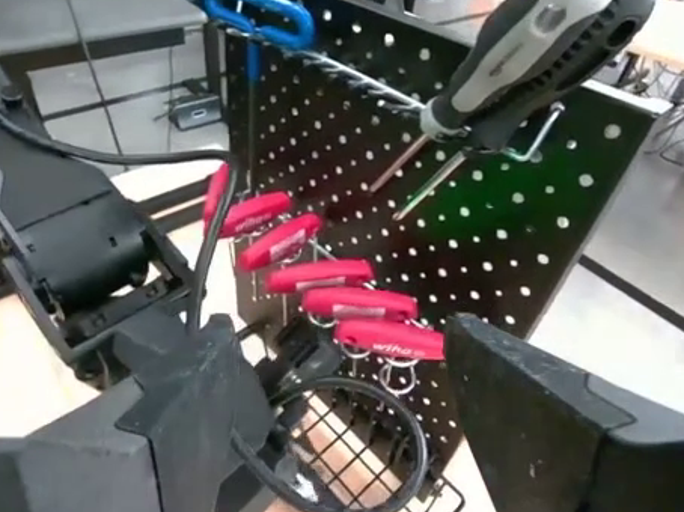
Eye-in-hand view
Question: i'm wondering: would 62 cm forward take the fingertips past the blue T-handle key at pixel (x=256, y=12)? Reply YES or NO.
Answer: YES

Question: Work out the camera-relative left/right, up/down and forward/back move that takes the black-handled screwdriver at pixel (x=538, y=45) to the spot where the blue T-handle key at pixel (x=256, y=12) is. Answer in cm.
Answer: left by 11.3 cm, up by 8.9 cm, forward by 15.9 cm

